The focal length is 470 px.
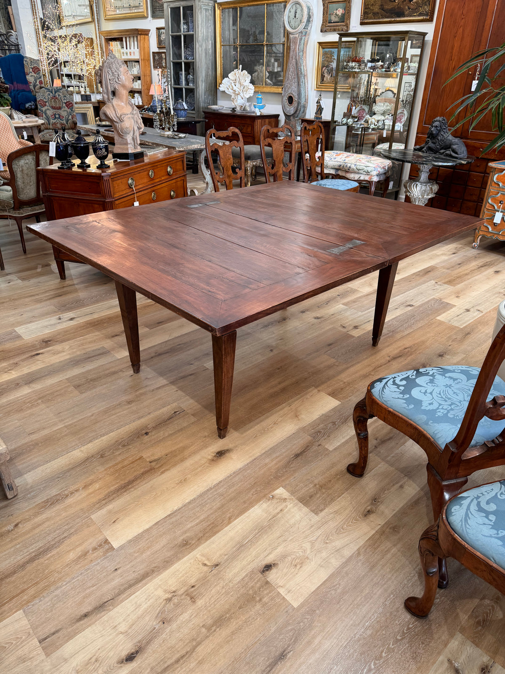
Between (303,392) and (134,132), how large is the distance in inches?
90.0

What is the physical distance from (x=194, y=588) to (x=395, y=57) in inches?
184

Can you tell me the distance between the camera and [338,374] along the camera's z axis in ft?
7.78

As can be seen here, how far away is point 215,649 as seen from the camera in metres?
1.22

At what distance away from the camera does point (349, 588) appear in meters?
1.37

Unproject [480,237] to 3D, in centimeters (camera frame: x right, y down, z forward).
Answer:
(209, -91, 426)

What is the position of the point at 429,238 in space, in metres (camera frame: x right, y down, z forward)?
(0.76, -0.42, 2.00)

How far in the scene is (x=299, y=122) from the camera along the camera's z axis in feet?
18.8

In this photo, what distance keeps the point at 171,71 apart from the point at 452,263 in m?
5.44

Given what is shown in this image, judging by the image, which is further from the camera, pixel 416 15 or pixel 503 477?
pixel 416 15

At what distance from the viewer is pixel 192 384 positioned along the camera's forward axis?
7.44 ft

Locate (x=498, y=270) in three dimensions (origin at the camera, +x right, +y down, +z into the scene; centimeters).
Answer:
(197, -53, 373)

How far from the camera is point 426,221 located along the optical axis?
225 centimetres

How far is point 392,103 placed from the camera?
14.7 ft

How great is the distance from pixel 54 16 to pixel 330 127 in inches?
266

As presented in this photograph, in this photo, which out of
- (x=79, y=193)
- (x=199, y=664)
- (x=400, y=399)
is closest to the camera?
(x=199, y=664)

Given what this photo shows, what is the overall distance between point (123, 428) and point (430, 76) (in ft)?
14.0

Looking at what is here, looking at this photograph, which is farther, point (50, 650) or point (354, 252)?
point (354, 252)

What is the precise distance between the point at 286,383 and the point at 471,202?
3.14 m

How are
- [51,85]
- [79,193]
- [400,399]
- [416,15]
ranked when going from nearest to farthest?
[400,399], [79,193], [416,15], [51,85]

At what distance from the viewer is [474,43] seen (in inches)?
157

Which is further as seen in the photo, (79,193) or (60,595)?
(79,193)

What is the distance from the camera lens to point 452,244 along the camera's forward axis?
436cm
